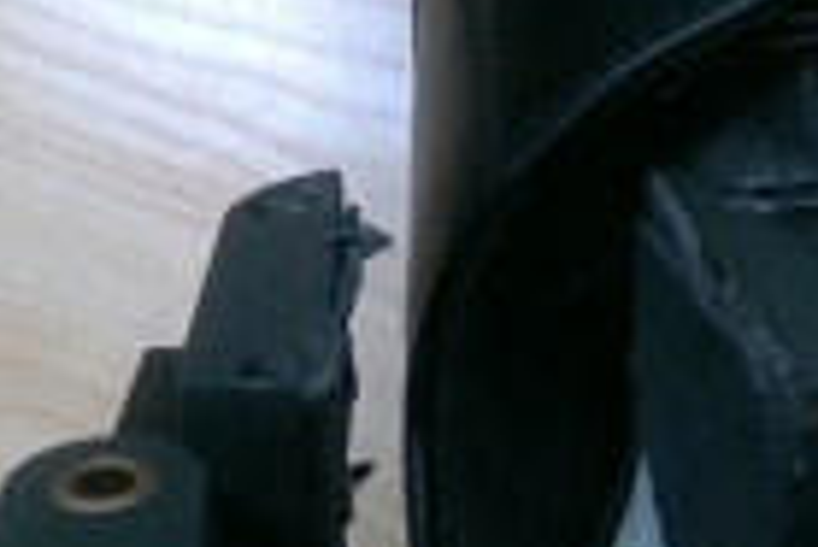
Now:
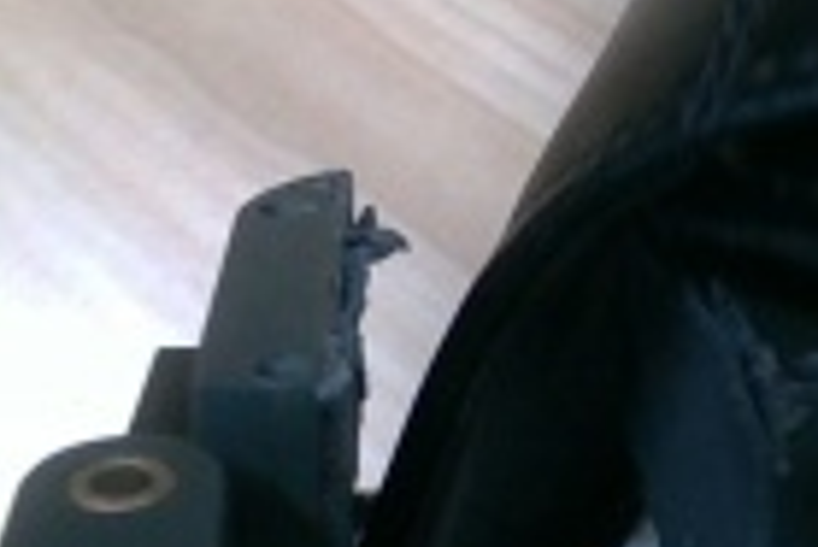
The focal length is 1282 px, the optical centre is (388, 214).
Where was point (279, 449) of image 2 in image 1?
on the gripper
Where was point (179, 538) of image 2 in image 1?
on the gripper
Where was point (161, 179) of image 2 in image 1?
out of view
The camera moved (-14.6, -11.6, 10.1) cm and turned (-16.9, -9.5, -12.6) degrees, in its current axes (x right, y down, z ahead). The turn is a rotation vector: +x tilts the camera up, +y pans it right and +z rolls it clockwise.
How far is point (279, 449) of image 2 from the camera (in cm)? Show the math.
In image 1: it moves with the camera, so can't triangulate
Depth: about 7.9 cm
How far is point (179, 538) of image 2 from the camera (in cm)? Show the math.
In image 1: it moves with the camera, so can't triangulate
Depth: about 6.9 cm
